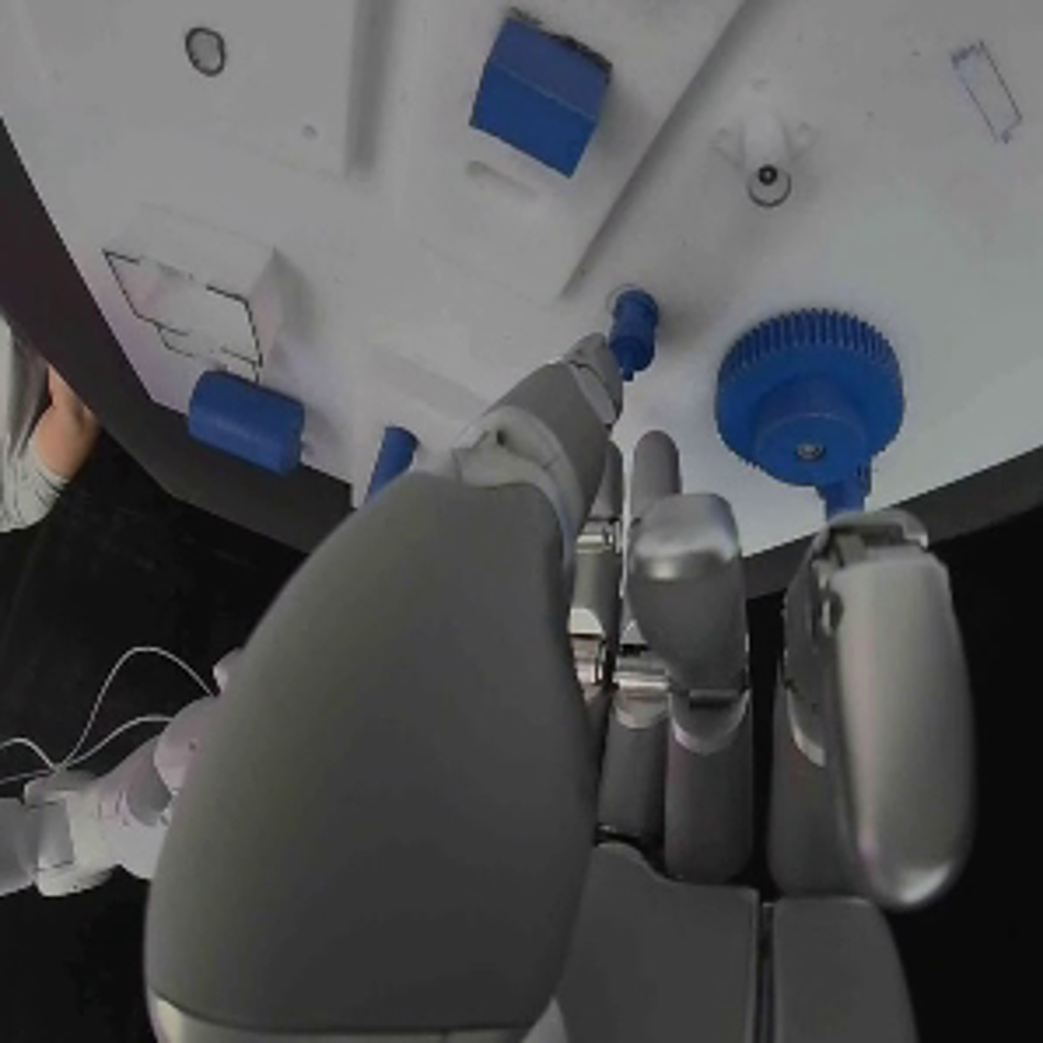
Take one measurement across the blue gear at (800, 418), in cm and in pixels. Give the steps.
True size ≈ 4.5 cm
Edge pixels: (767, 475), (857, 321)
Apparent size = √((857 − 767)² + (475 − 321)²) = 178 px
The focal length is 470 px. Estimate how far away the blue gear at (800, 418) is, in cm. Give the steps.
Depth = focal length × true size ÷ apparent size = 470 × 4.5 ÷ 178 = 11.9 cm
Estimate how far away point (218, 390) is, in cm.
21.1
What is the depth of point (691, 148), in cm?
8.1
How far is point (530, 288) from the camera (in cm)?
12.0
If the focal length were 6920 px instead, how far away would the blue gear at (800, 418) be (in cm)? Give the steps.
Depth = focal length × true size ÷ apparent size = 6920 × 4.5 ÷ 178 = 174.9 cm
